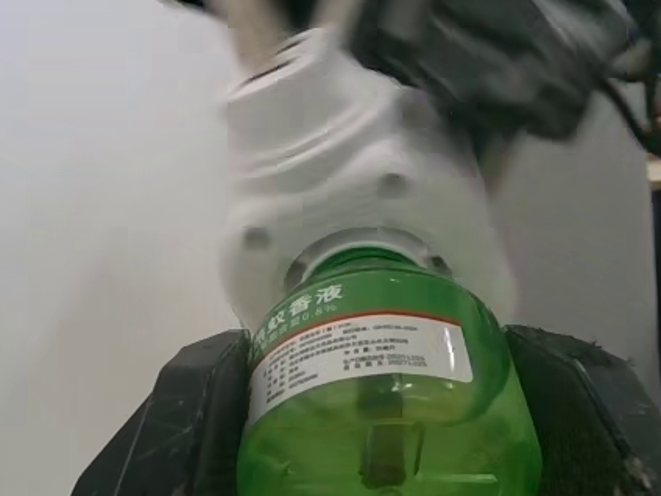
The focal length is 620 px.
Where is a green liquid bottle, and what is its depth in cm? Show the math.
Location: (392, 446)
Edge pixels: (250, 406), (526, 406)
Size in the image = 526 - 250 = 276 px
True size ≈ 3.7 cm
Distance = focal length × true size / size in the image = 620 × 3.7 / 276 = 8.3 cm
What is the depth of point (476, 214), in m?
0.108
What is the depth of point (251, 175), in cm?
10.8
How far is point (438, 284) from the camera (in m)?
0.089
